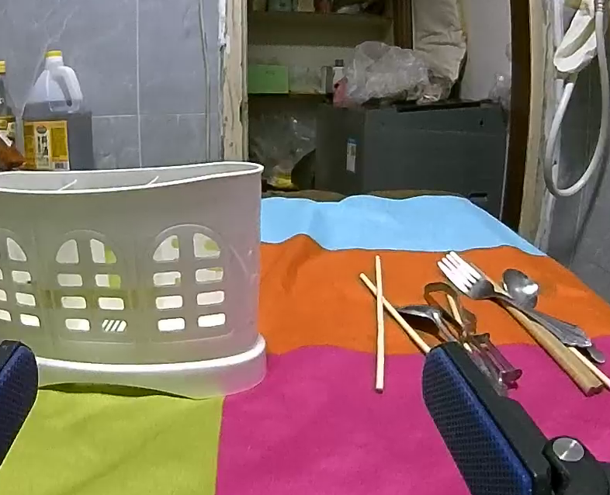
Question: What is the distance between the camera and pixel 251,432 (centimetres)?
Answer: Depth: 24.1 centimetres.

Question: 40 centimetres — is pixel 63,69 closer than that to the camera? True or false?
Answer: False.

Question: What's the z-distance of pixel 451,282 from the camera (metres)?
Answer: Approximately 0.442 metres.

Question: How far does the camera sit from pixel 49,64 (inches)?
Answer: Looks like 28.7 inches.

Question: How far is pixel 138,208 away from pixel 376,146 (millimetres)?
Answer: It's about 1143 millimetres.

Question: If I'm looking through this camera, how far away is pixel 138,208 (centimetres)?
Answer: The depth is 22.9 centimetres.

